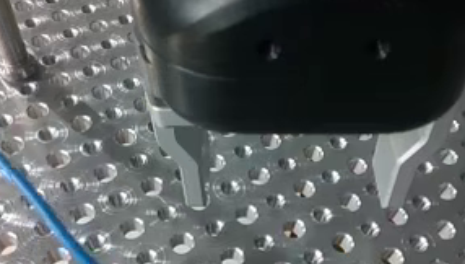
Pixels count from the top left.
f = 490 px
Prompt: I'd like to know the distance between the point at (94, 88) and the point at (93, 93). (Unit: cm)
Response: 0.3 cm

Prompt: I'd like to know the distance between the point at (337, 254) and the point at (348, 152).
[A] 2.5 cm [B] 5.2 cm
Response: B

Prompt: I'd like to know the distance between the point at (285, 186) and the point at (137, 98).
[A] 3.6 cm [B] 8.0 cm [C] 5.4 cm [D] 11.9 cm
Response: B

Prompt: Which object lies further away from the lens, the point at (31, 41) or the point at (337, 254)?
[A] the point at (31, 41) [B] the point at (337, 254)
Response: A

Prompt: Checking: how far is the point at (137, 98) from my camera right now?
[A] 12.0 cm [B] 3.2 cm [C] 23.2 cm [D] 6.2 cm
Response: C

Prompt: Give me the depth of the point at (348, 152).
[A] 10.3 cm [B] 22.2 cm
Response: B

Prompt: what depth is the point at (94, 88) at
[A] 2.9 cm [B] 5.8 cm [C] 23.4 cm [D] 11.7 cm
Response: C

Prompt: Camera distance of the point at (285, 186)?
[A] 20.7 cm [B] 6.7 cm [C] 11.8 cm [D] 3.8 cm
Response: A

